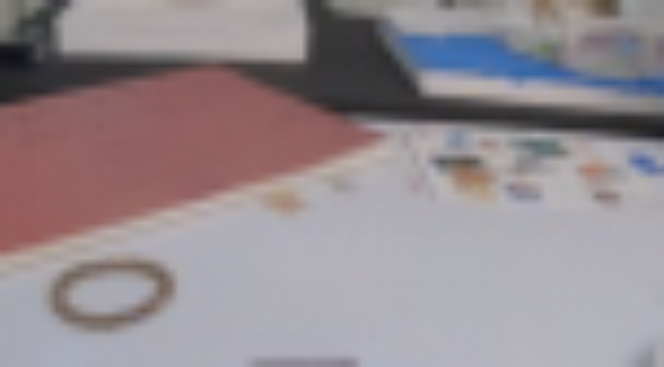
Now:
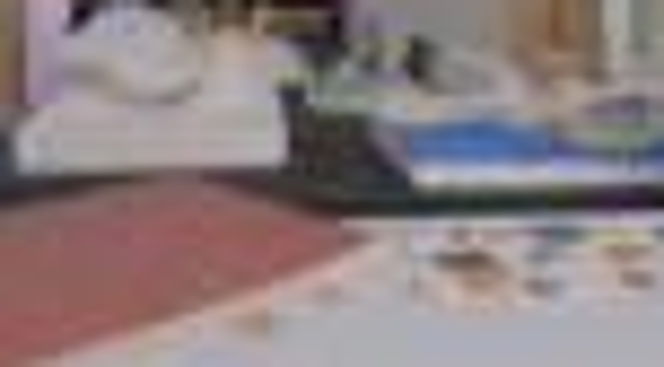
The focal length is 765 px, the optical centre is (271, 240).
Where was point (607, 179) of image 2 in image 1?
[593, 104]
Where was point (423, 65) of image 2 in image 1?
out of view
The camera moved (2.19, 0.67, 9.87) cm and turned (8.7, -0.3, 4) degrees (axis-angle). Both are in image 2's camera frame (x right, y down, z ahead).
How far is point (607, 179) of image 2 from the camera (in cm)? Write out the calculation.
In image 1: (593, 104)
Lens distortion: too large to triangulate
Depth ≈ 78.8 cm
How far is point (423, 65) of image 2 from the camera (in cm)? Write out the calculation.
In image 1: out of view, so can't triangulate
Depth ≈ 152.4 cm
